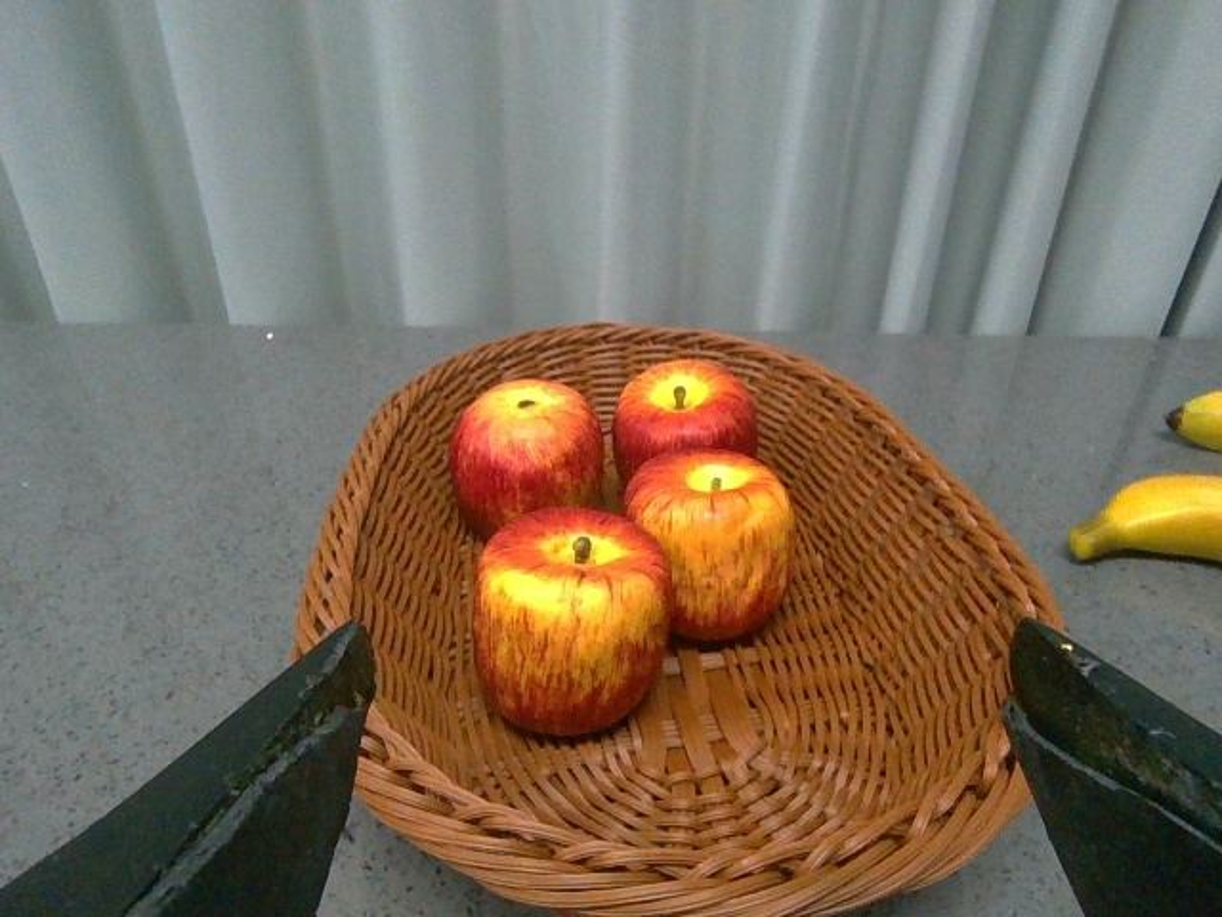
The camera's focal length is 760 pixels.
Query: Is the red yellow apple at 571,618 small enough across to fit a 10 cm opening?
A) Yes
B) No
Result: A) Yes
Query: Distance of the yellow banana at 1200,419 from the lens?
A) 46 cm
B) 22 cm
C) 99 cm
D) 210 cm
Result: A) 46 cm
